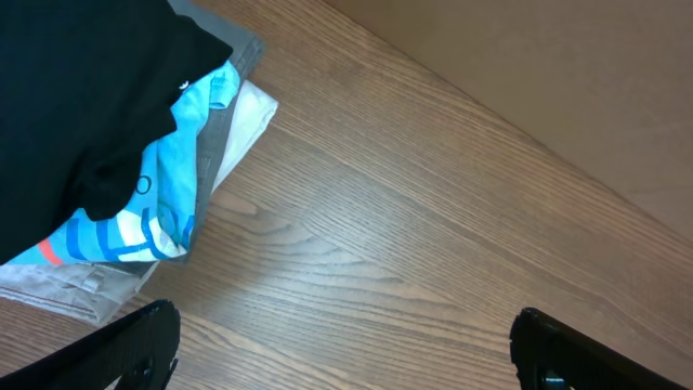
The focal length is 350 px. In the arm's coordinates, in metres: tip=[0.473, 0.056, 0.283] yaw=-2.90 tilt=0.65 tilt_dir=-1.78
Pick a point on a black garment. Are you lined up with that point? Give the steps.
Black garment: at (100, 57)
Going straight down, the gripper lands at: (259, 259)
Gap right in the picture ≈ -0.114 m
Gap up in the picture ≈ 0.135 m
Picture right, in the arm's axes = (cos(yaw), sin(yaw)) = (cos(-2.90), sin(-2.90)) = (-0.971, -0.239)
Picture up, in the arm's axes = (-sin(yaw), cos(yaw)) = (0.239, -0.971)
Move = gap right × picture right + gap up × picture up = -0.114 × (-0.971, -0.239) + 0.135 × (0.239, -0.971) = (0.143, -0.104) m
Goal = tip + move = (0.473, 0.056) + (0.143, -0.104) = (0.616, -0.048) m
Length of the move = √(0.143² + (-0.104)²) = 0.177 m
Lined up (within 0.02 m)? 0.177 ≥ 0.02, so no
